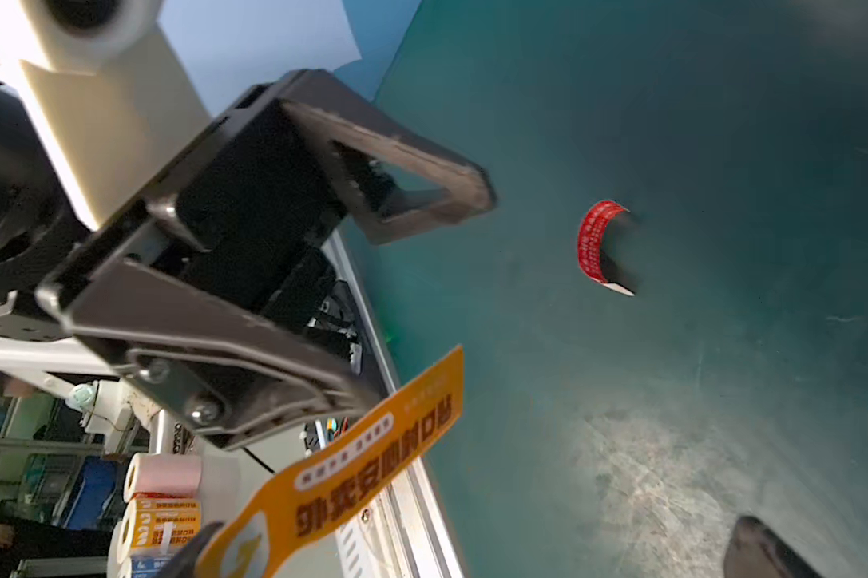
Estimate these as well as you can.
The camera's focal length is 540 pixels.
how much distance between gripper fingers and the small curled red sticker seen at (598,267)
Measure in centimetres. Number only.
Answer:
25.2
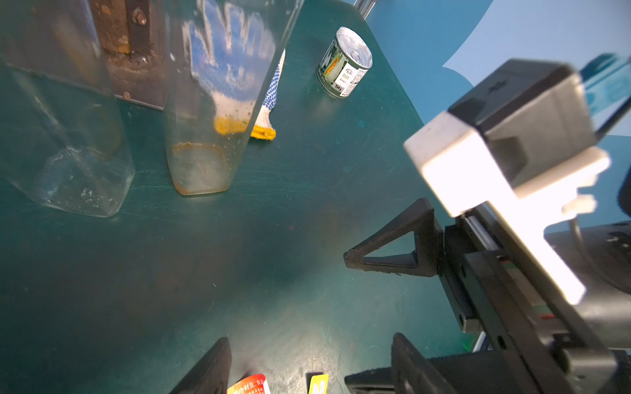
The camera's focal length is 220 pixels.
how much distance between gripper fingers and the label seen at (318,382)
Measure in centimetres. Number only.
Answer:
16.2
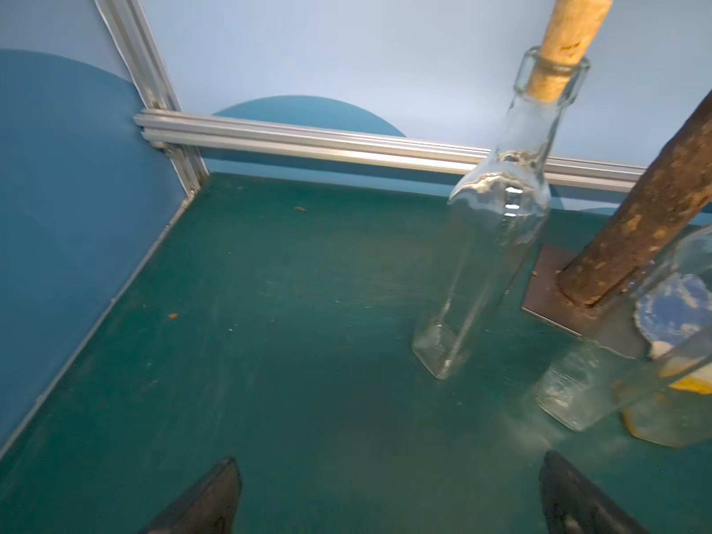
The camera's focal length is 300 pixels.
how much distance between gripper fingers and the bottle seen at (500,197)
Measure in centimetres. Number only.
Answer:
14.0
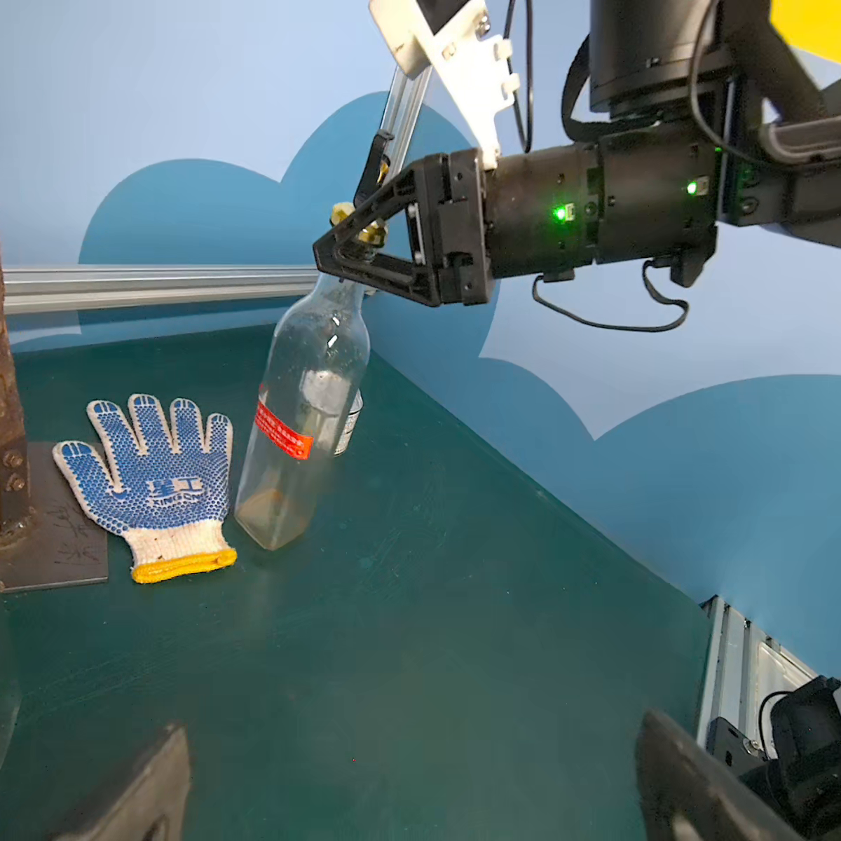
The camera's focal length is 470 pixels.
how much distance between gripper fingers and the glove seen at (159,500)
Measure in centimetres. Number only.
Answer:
35.8
